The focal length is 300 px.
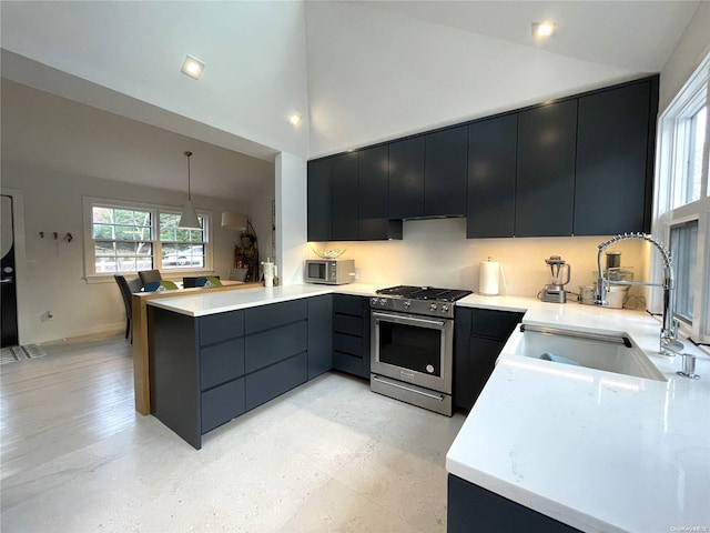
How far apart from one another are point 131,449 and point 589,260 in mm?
3630

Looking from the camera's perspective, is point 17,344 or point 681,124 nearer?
point 681,124

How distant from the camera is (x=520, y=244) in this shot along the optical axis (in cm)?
267

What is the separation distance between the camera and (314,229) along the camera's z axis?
356 centimetres

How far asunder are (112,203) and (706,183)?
21.1ft

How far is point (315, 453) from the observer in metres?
1.96

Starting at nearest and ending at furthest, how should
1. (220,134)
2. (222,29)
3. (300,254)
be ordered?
(222,29), (220,134), (300,254)

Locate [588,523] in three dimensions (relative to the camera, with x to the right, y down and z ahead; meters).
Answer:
(0.37, 0.41, 0.47)

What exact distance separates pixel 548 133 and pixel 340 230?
6.71 feet

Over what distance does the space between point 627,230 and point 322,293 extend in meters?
2.39

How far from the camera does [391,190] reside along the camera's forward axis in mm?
2963

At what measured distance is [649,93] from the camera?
1.89m

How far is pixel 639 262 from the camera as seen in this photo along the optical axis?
222 centimetres

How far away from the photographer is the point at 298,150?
3389 millimetres

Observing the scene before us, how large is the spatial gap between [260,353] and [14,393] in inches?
94.4

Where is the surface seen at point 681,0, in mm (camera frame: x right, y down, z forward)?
(1527, -1242, 1396)

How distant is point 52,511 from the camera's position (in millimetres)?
1518

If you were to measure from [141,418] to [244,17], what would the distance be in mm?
3150

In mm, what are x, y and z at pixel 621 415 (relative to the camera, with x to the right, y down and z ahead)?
(690, 386, 772)

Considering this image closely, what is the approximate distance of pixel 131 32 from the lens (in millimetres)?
1850

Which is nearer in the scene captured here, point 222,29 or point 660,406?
point 660,406

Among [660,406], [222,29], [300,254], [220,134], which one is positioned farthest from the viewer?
[300,254]

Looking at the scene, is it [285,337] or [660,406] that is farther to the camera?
[285,337]
